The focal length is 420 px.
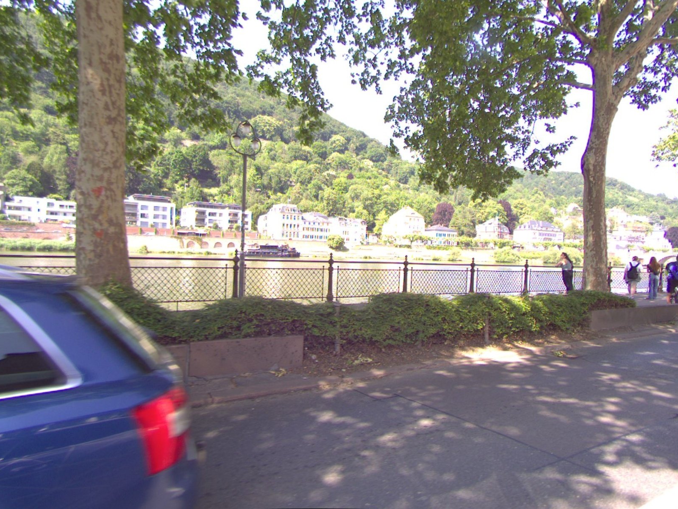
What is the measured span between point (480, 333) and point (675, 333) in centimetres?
525

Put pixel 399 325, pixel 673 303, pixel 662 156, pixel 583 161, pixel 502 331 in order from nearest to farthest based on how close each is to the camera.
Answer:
pixel 399 325 → pixel 502 331 → pixel 583 161 → pixel 673 303 → pixel 662 156

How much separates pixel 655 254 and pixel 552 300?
11140 millimetres

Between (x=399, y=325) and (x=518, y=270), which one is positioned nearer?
(x=399, y=325)

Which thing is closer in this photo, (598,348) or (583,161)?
(598,348)

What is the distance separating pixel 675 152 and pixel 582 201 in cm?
2343

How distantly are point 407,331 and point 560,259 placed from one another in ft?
38.0

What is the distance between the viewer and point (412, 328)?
6745mm

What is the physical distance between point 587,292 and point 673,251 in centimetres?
673

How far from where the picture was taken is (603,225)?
1137 centimetres

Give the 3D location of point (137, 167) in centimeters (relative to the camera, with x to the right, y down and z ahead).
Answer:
(-459, -190, 934)

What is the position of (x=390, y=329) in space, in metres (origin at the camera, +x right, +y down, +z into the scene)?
(0.79, 1.10, 6.38)

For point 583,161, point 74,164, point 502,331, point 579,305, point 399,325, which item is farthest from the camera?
point 583,161

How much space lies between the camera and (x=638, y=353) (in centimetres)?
724

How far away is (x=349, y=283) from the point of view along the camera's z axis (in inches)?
426

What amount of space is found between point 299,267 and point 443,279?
4964 mm

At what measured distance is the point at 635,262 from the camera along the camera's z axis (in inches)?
664

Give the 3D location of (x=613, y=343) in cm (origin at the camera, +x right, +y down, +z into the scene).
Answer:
(518, 162, 814)

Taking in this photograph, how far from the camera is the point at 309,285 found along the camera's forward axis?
10.2 m

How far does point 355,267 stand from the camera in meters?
10.9

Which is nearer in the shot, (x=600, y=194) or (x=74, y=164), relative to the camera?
(x=74, y=164)

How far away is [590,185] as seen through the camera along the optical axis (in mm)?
11212

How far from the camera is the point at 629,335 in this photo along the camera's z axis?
9165 mm
